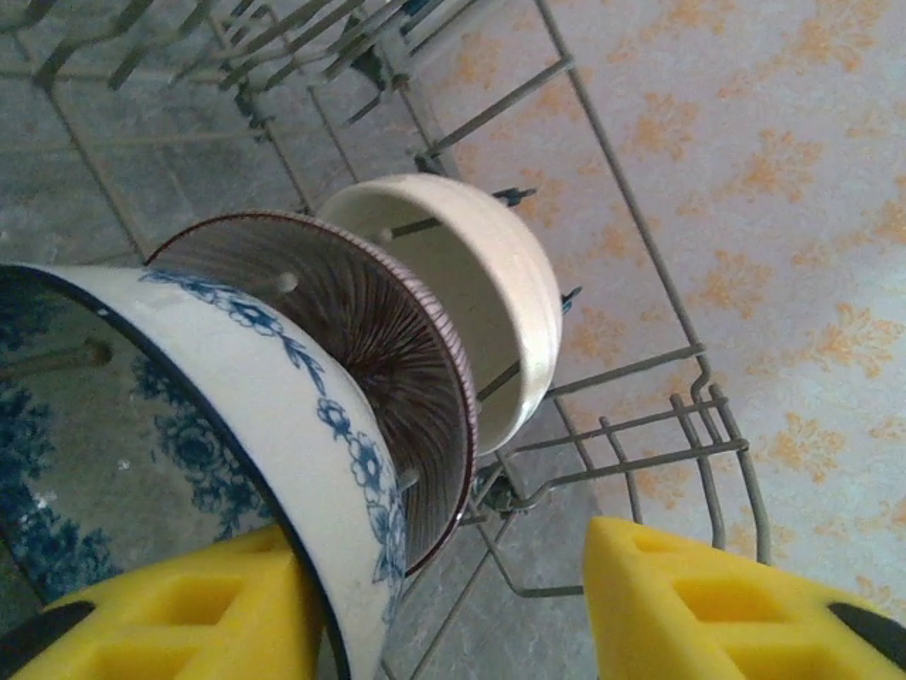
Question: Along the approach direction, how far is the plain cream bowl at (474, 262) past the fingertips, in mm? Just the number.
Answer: 116

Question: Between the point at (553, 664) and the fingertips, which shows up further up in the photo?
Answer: the fingertips

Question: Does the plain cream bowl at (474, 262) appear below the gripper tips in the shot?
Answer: no

